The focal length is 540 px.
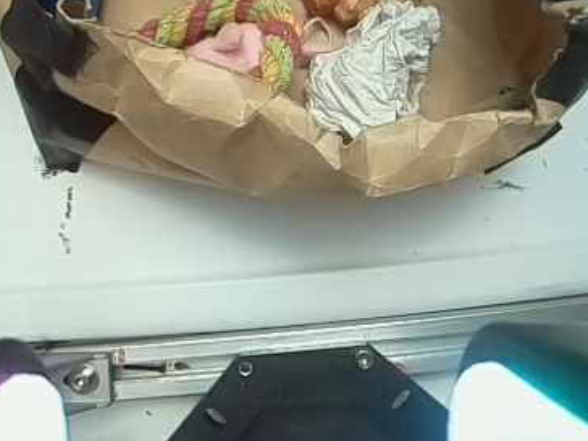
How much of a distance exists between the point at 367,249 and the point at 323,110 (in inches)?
3.23

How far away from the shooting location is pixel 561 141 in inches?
11.65

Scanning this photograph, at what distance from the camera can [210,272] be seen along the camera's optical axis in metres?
0.286

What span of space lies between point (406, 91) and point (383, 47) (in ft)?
0.074

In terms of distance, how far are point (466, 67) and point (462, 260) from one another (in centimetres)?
10.5

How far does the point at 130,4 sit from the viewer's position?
283mm

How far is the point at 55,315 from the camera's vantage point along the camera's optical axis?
28.0 cm

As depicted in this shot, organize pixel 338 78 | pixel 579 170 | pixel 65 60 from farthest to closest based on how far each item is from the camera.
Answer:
pixel 579 170
pixel 338 78
pixel 65 60

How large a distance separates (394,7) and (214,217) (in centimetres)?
14.2

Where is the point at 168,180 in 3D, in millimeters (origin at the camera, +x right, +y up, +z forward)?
(-67, 22, 285)

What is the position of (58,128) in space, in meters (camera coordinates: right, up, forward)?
(-0.104, 0.041, 0.226)

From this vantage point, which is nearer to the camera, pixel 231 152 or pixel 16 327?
pixel 231 152

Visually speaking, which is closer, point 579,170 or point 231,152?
point 231,152

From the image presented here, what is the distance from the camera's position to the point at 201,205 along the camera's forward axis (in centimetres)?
28.6

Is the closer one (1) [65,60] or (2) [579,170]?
(1) [65,60]

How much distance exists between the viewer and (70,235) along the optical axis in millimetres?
282

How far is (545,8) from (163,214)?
0.200m

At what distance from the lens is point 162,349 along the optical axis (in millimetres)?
286

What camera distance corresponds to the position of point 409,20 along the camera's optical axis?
9.62 inches

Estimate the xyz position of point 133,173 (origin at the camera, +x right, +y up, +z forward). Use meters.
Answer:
(-0.087, 0.025, 0.284)

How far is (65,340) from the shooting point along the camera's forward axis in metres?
0.283

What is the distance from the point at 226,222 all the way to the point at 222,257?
0.063 feet

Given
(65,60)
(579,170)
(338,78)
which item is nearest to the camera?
(65,60)
